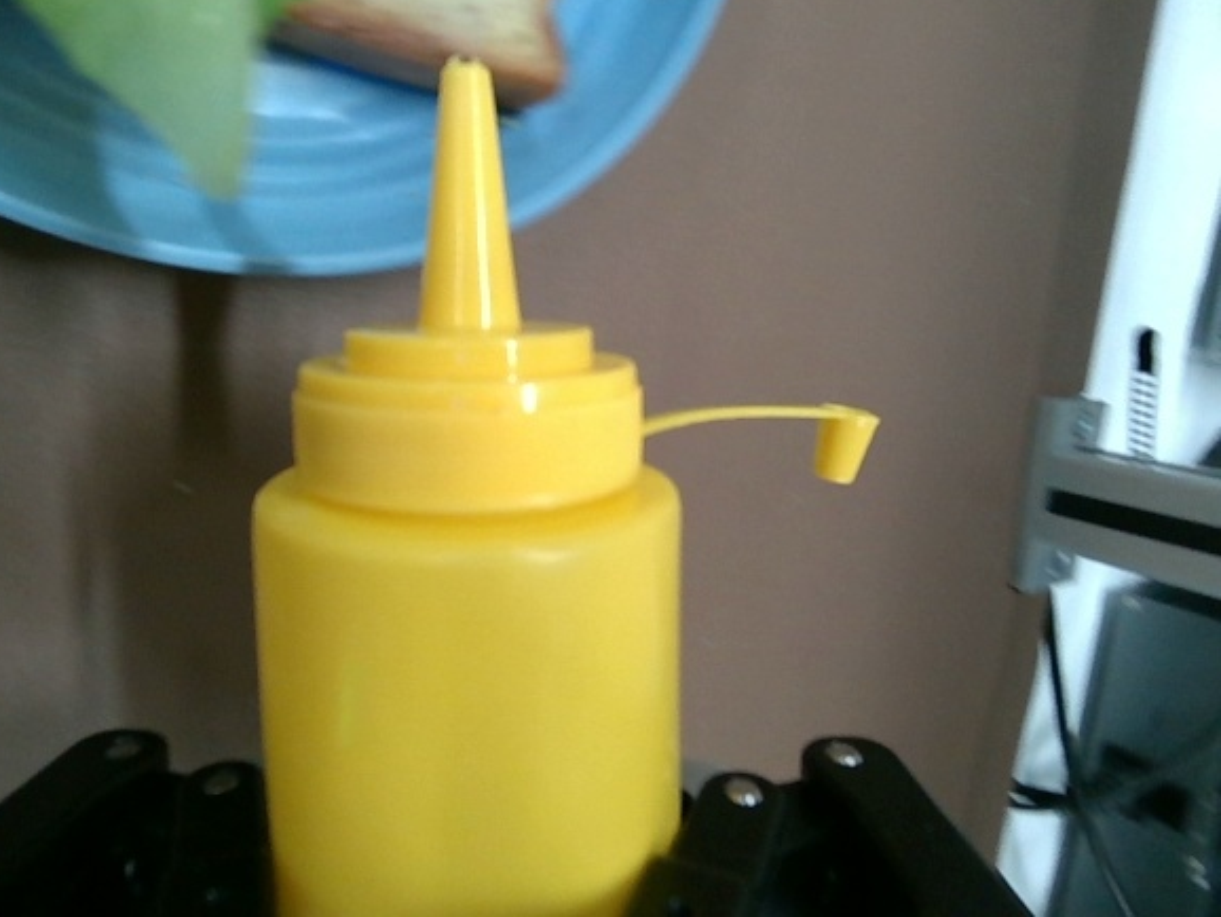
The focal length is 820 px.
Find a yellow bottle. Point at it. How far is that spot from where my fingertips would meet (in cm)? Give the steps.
Where the fingertips would meet: pixel (496, 711), depth ≈ 16.4 cm
Yellow bottle: pixel (467, 535), depth ≈ 8.1 cm
Forward = object depth - fingertip depth = 8.1 - 16.4 = -8.3 cm
Right of the fingertips ≈ 0.3 cm
Down from the fingertips ≈ -4.8 cm
Straight-line distance = √(forward² + right² + down²) = √((-8.3)² + 0.3² + (-4.8)²) = 9.6 cm
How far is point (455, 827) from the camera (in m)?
0.081
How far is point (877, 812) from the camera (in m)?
0.092
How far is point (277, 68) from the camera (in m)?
0.144
